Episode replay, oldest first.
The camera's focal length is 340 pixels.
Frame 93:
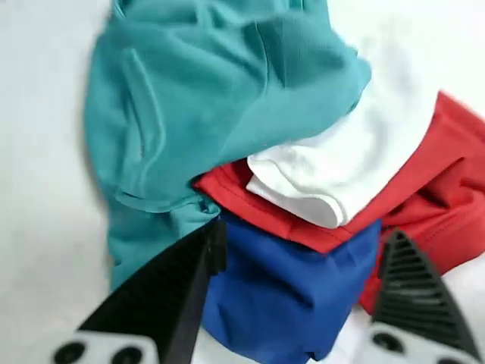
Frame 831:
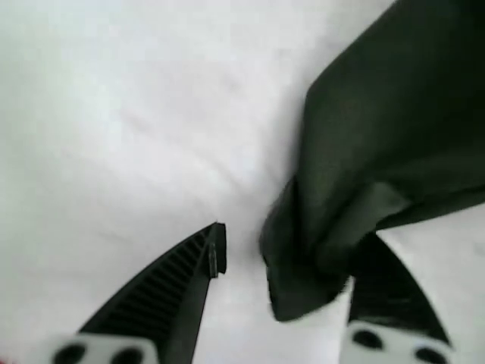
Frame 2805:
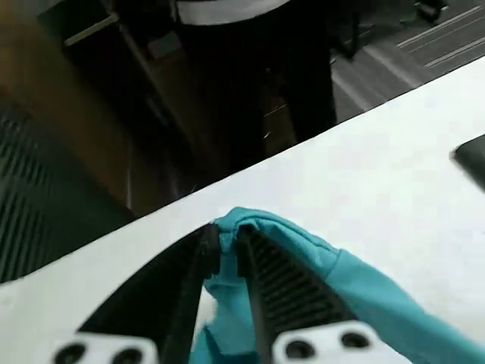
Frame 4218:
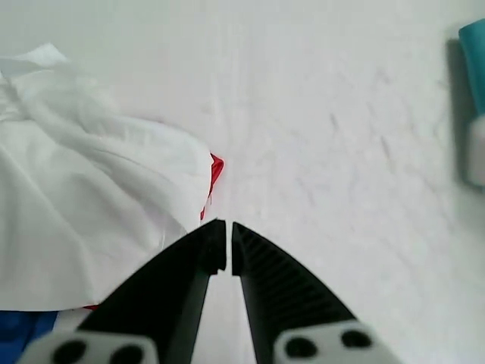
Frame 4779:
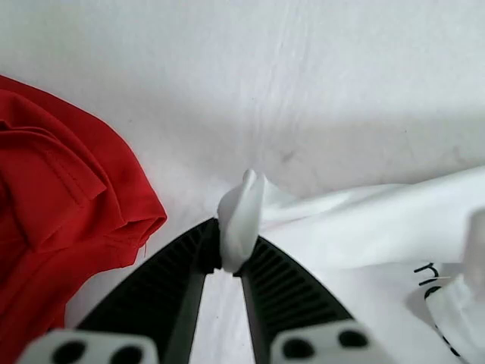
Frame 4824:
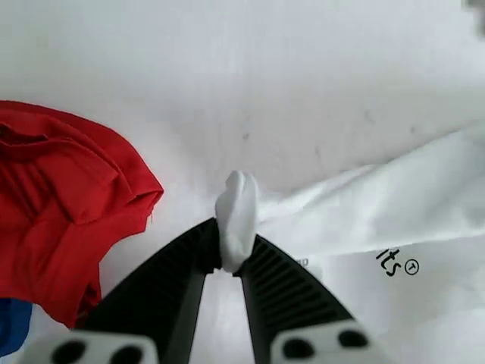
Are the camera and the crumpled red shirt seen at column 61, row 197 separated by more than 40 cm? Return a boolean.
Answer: False
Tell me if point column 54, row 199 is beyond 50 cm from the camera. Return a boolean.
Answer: False
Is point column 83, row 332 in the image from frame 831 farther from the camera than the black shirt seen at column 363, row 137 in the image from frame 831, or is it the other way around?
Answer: The black shirt seen at column 363, row 137 in the image from frame 831 lies farther out.
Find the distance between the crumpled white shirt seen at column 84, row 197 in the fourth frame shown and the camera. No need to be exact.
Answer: I'd estimate 22 cm.
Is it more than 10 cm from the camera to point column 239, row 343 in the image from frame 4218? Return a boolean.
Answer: True
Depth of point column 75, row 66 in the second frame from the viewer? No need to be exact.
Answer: I'd say 13 cm.
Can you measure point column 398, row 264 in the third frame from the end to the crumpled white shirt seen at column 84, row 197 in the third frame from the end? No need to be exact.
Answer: They're about 21 cm apart.
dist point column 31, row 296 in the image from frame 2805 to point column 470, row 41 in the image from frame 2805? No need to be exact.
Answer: I'd say 218 cm.
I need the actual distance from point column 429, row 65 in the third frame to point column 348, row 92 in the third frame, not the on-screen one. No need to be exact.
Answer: Approximately 42 cm.
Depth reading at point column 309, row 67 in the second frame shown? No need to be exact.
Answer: 12 cm from the camera.
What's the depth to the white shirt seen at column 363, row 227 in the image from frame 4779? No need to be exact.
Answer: About 18 cm.
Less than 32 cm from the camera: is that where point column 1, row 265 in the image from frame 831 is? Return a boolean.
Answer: True
